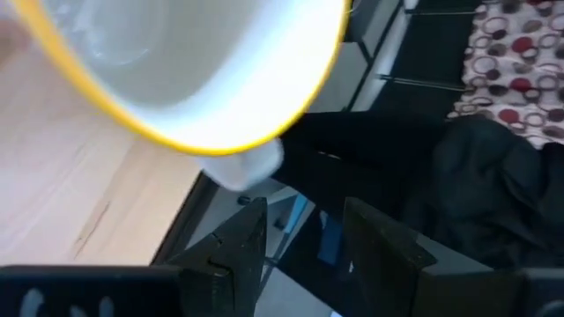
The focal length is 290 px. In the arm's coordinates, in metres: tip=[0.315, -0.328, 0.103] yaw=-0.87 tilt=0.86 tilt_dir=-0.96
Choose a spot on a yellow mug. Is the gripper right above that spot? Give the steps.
Yellow mug: at (137, 54)
Going straight down, the gripper lands at: (167, 145)
Gap right in the picture ≈ -0.008 m
Gap up in the picture ≈ 0.054 m
Picture right, in the arm's axes = (cos(yaw), sin(yaw)) = (cos(-0.87), sin(-0.87)) = (0.645, -0.764)
Picture up, in the arm's axes = (-sin(yaw), cos(yaw)) = (0.764, 0.645)
Move = gap right * picture right + gap up * picture up = -0.008 * (0.645, -0.764) + 0.054 * (0.764, 0.645) = (0.036, 0.041) m
Target = tip + move = (0.315, -0.328) + (0.036, 0.041) = (0.351, -0.287) m
Length of the move = sqrt(0.036^2 + 0.041^2) = 0.055 m
Lined up (within 0.02 m)? 0.055 >= 0.02, so no
